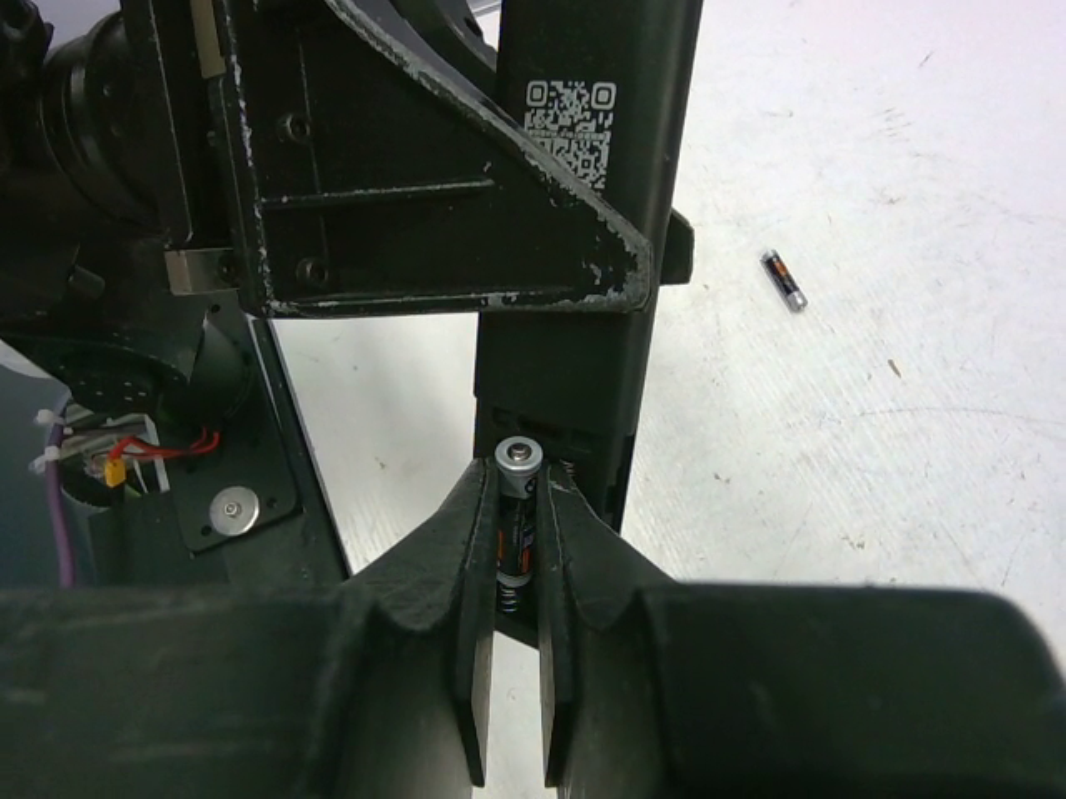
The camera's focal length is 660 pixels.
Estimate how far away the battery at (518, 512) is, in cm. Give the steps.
Physical size ≈ 3.9 cm
Endpoints: (518, 436), (518, 603)
Size in pixels = 603 - 436 = 167 px
Depth = focal length × physical size / size in pixels = 660 × 3.9 / 167 = 15.4 cm
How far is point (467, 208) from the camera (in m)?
0.129
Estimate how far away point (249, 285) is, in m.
0.139
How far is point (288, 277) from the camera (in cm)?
14.0
